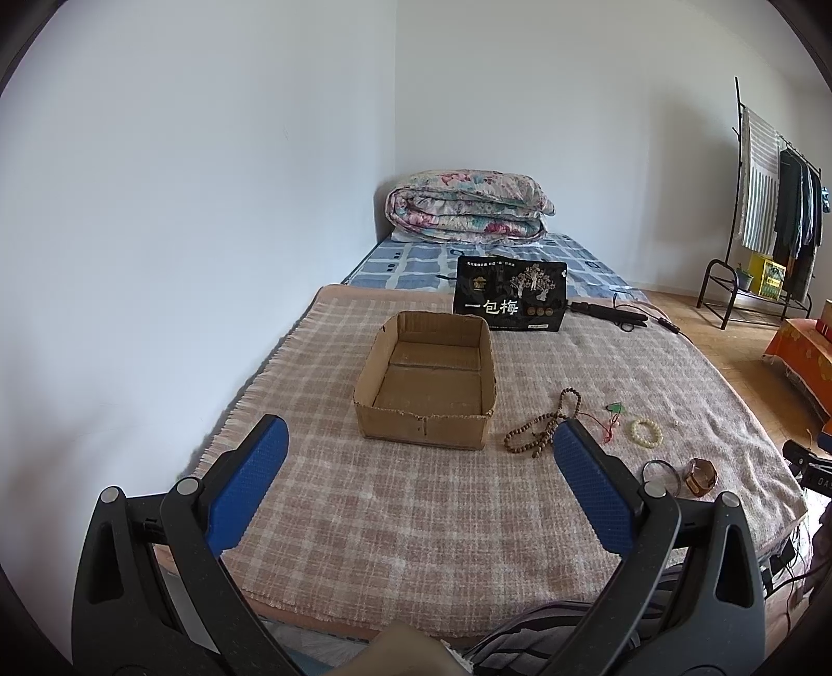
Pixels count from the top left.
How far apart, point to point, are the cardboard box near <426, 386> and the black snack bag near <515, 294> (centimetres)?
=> 28.1 cm
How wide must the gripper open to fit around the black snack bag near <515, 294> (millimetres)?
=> 145 mm
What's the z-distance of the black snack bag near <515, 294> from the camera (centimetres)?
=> 63.1 cm
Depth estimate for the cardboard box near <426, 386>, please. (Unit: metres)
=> 0.491 m
